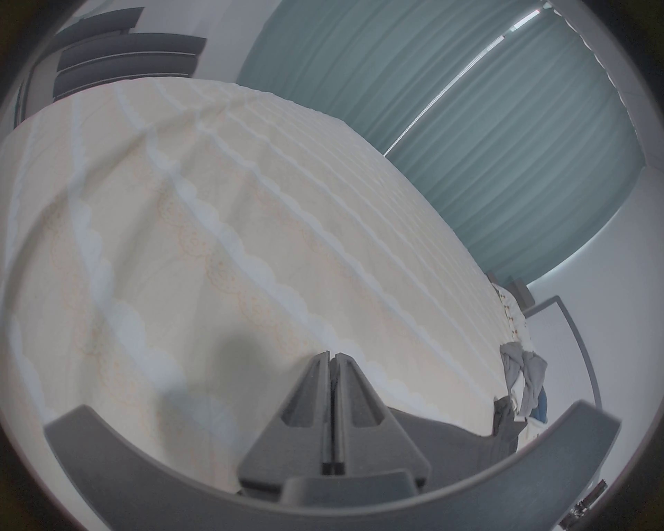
So how far is pixel (428,179) from pixel (200,346)? I need it in mm. -> 1491
Camera-to-pixel (408,126) range? I need it in mm. -> 1010
Give me the depth of pixel (428,179). I need it in mm. -> 1142
Can you tell how much farther the camera is from pixel (217,261) than from pixel (200,346)? I need it in mm. -> 27
How far is it from pixel (470,149) over to pixel (408,126)? I need it in mm. -> 473
For pixel (470,149) and pixel (266,205), which is farther from the camera? -> pixel (470,149)
